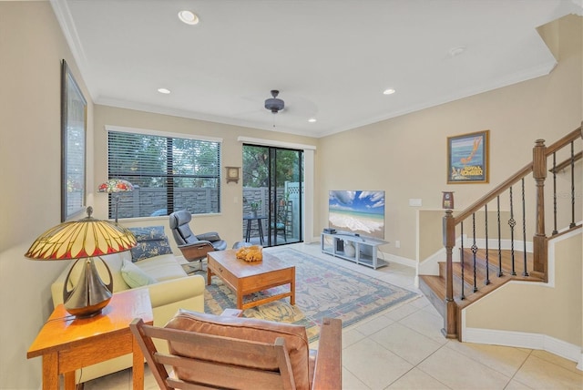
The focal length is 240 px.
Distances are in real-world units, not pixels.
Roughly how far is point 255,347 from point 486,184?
3.92 metres

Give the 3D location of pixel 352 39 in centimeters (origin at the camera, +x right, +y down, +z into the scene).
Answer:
(58, -148, 229)

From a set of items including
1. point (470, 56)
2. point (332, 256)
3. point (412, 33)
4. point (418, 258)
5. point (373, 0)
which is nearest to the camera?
point (373, 0)

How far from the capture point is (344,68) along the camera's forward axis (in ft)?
9.39

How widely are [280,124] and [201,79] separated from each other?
237 centimetres

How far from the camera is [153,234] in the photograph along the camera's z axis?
3457 millimetres

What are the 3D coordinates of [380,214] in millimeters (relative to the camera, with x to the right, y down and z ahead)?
(1662, 367, 4508)

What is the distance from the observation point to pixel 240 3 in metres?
1.84

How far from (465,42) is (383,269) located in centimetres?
326

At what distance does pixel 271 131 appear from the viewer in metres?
5.48

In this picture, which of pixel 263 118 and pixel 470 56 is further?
pixel 263 118

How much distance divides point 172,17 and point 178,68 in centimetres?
93

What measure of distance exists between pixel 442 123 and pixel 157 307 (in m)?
4.43

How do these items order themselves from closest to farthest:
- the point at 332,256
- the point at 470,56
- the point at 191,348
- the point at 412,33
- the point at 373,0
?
the point at 191,348 < the point at 373,0 < the point at 412,33 < the point at 470,56 < the point at 332,256

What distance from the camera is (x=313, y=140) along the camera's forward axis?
618cm

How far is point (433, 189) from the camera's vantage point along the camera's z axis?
395 centimetres

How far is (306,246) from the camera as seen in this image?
18.9ft

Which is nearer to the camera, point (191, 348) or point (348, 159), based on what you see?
point (191, 348)

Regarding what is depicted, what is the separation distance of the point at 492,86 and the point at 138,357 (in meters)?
4.66

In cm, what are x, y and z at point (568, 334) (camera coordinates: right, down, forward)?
(222, 112, 193)

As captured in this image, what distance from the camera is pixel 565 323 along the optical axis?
6.41ft

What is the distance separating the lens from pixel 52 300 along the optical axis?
65.4 inches

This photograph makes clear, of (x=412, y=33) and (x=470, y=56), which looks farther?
(x=470, y=56)
